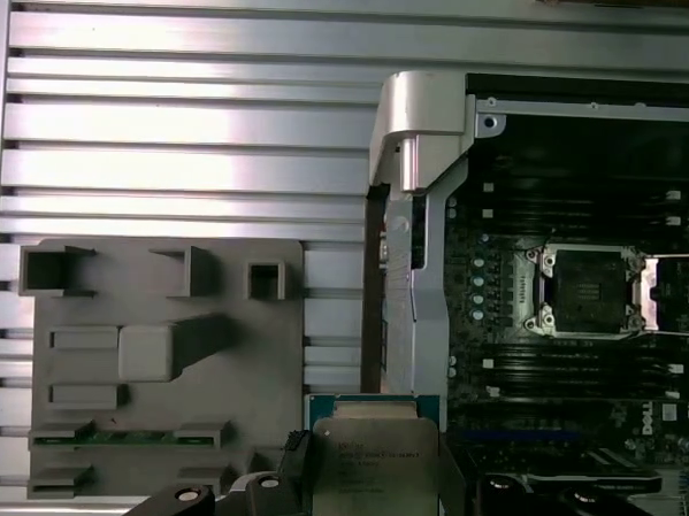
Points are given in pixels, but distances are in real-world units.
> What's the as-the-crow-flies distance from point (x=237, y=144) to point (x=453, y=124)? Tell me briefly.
The distance is about 8.8 in.
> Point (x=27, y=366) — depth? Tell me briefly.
Close to 14.7 in.
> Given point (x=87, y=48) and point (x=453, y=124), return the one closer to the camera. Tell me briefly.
Should be point (x=453, y=124).
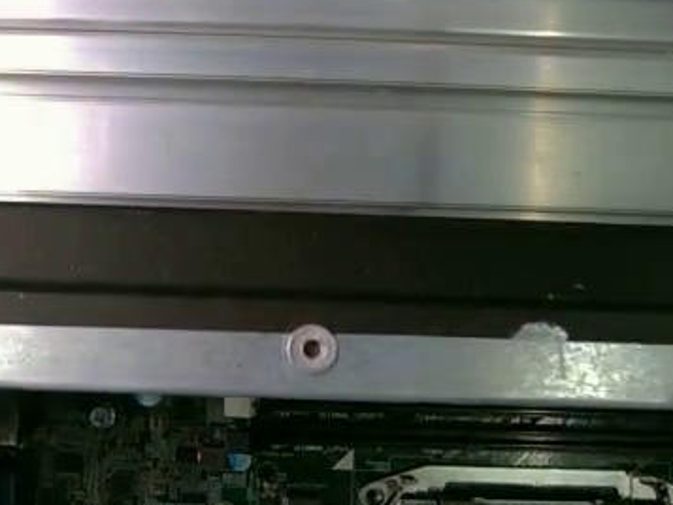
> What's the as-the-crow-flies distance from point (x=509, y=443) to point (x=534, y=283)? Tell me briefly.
The distance is about 6.5 in.
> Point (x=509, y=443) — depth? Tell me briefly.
Close to 9.0 in.
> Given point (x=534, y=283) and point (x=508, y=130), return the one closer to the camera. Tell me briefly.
Should be point (x=534, y=283).
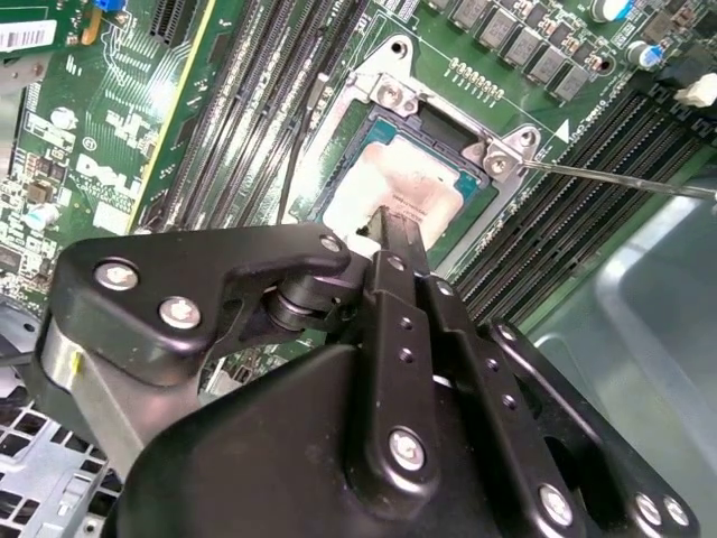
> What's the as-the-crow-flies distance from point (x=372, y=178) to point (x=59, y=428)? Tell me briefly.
The distance is about 8.9 in.
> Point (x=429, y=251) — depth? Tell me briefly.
Close to 7.3 in.
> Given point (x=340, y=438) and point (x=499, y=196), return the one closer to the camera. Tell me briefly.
Should be point (x=340, y=438).
